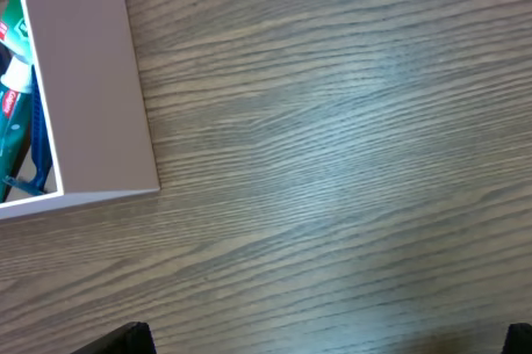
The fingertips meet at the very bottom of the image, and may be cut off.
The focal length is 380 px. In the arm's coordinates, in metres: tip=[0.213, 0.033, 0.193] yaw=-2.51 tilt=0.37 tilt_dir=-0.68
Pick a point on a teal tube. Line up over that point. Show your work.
Teal tube: at (8, 116)
Going straight down, the gripper lands at: (348, 232)
Gap right in the picture ≈ -0.265 m
Gap up in the picture ≈ 0.088 m
Picture right, in the arm's axes = (cos(yaw), sin(yaw)) = (cos(-2.51), sin(-2.51)) = (-0.807, -0.590)
Picture up, in the arm's axes = (-sin(yaw), cos(yaw)) = (0.590, -0.807)
Move = gap right × picture right + gap up × picture up = -0.265 × (-0.807, -0.590) + 0.088 × (0.590, -0.807) = (0.266, 0.085) m
Goal = tip + move = (0.213, 0.033) + (0.266, 0.085) = (0.479, 0.118) m
Distance to move = √(0.266² + 0.085²) = 0.279 m
Already lined up (within 0.02 m)? 0.279 ≥ 0.02, so no
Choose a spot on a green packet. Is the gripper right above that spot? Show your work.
Green packet: at (12, 30)
Going straight down, the gripper lands at: (348, 232)
Gap right in the picture ≈ -0.258 m
Gap up in the picture ≈ 0.153 m
Picture right, in the arm's axes = (cos(yaw), sin(yaw)) = (cos(-2.51), sin(-2.51)) = (-0.807, -0.590)
Picture up, in the arm's axes = (-sin(yaw), cos(yaw)) = (0.590, -0.807)
Move = gap right × picture right + gap up × picture up = -0.258 × (-0.807, -0.590) + 0.153 × (0.590, -0.807) = (0.298, 0.029) m
Goal = tip + move = (0.213, 0.033) + (0.298, 0.029) = (0.511, 0.062) m
Distance to move = √(0.298² + 0.029²) = 0.299 m
Lined up (within 0.02 m)? 0.299 ≥ 0.02, so no
